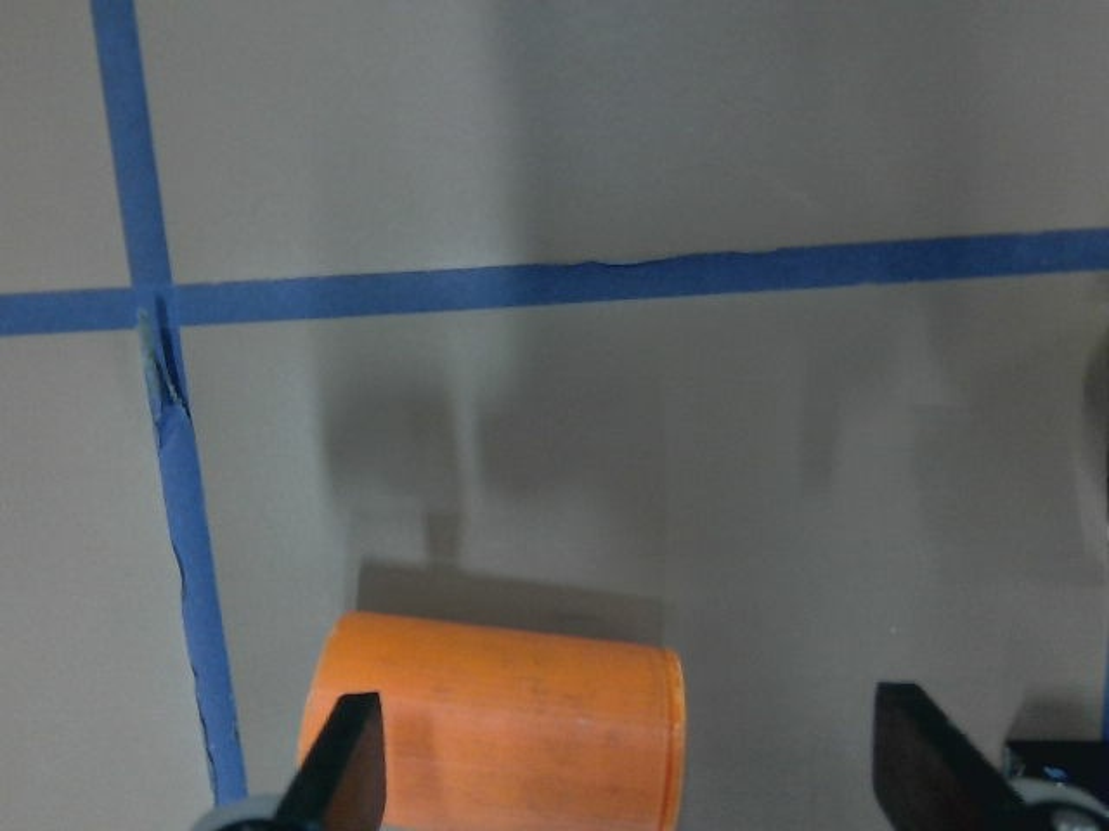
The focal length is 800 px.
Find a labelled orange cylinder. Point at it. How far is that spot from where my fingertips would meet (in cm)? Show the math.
Where the fingertips would meet: at (621, 706), depth ≈ 16.0 cm
Labelled orange cylinder: at (522, 731), depth ≈ 17.0 cm
Ahead = object depth - fingertip depth = 17.0 - 16.0 = 1.0 cm
Right of the fingertips ≈ -2.0 cm
Down from the fingertips ≈ 0.9 cm
Total distance = √(ahead² + right² + down²) = √(1.0² + (-2.0)² + 0.9²) = 2.4 cm
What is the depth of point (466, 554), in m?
0.20
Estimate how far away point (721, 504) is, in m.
0.20
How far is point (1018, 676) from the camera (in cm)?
21.0
